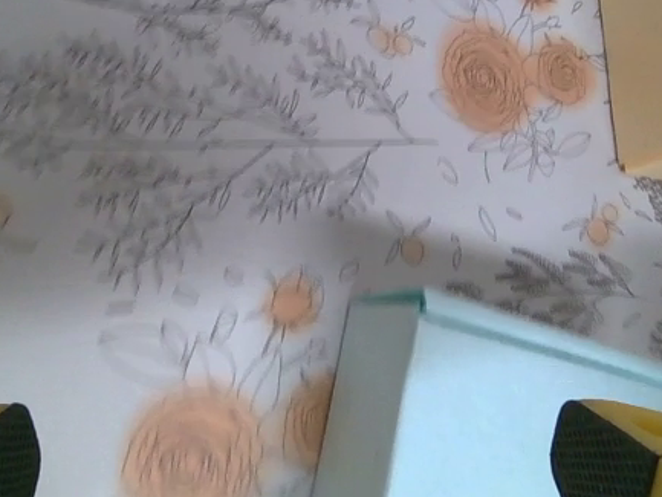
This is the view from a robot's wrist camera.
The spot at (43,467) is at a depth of 15.4 cm.
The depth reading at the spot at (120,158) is 17.0 cm.
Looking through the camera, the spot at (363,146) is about 20.7 cm away.
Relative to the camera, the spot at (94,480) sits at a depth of 15.9 cm.
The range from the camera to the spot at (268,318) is 18.5 cm.
